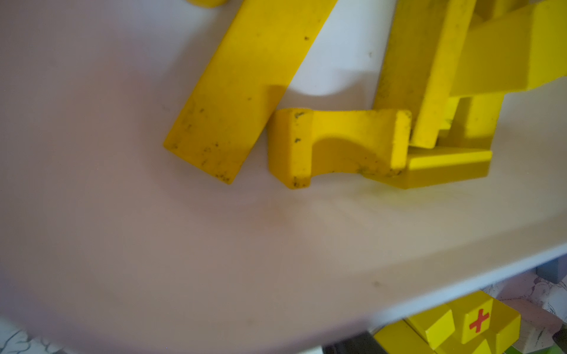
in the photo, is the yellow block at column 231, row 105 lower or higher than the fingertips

higher

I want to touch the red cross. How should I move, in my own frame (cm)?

15 right / 7 down / 2 forward

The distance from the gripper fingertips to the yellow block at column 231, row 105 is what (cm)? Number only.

8

